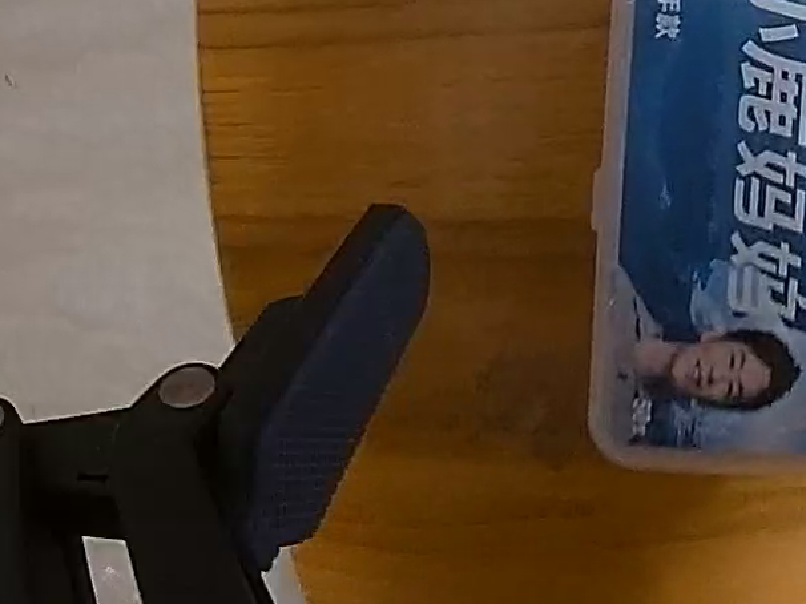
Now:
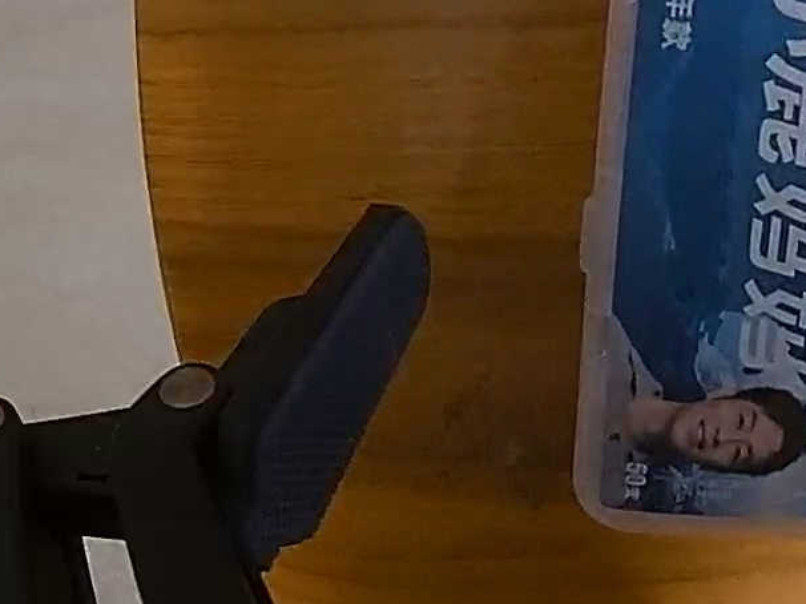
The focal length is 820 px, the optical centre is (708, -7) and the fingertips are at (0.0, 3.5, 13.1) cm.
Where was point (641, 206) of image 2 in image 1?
[641, 171]
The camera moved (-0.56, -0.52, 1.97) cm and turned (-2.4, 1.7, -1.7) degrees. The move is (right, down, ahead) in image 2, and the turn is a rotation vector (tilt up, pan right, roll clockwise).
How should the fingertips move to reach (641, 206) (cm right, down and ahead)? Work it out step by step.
In image 1: (641, 171)
Lens distortion: small
Corrected for the turn = (641, 171) rotated by (2.4, -1.7, 1.7) degrees = (612, 133)
Shift in y = 133 - 206 = -73 px
Pixels from centre = 133 - (-7) = 140 px
Depth = (focal length * move down - pixels from centre * move ahead) / shift = (820 * (-0.52) - 140 * 1.97) / (-73) = (-426.4 - 275.8) / (-73) = -702.2 / (-73) = 9.6 cm
Right of the camera = (x - centre x) * depth / focal length = (641 - 708) * 9.6 / 820 = -0.8 cm
Down from the camera = (y - centre y) * depth / focal length = (206 - (-7)) * 9.6 / 820 = 2.5 cm
From the fingertips = (right, down, depth) - fingertips = (-0.8, 2.5, 9.6) - (0.0, 3.5, 13.1) = (-0.8, -1.0, -3.5) cm
Would closing now pinch that exact spot? maybe
